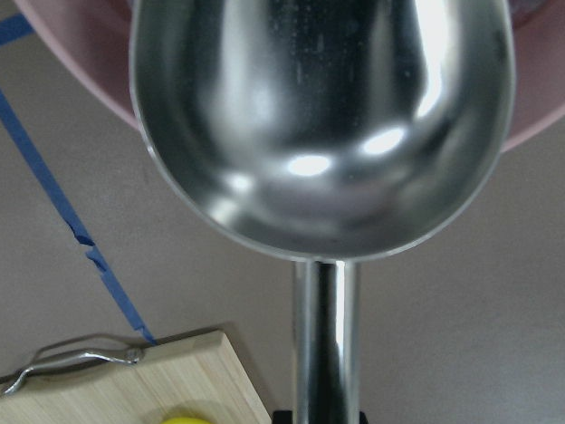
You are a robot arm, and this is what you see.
Give an estimate of the distance between the spot at column 367, row 89 and the spot at column 444, row 244. Give it in m.
0.167 meters
How far is the spot at column 495, row 80 away from the spot at column 537, row 411, in m?
0.315 meters
I need to know which of the spot at column 560, row 136 and the spot at column 537, row 411 is farther from the camera.
the spot at column 537, row 411
I'd like to know the distance between the spot at column 560, row 136 and the spot at column 138, row 137. Give it in m.
0.230 meters
Tell me the distance between the camera and the spot at column 317, row 17. Give it in m.
0.115 meters
I'm trying to figure out how much farther back the spot at column 138, row 137 is than the spot at column 495, row 80. Any idea, in m?
0.119 meters
What's farther from the viewpoint: the spot at column 444, row 244 or the spot at column 367, row 89?
the spot at column 444, row 244
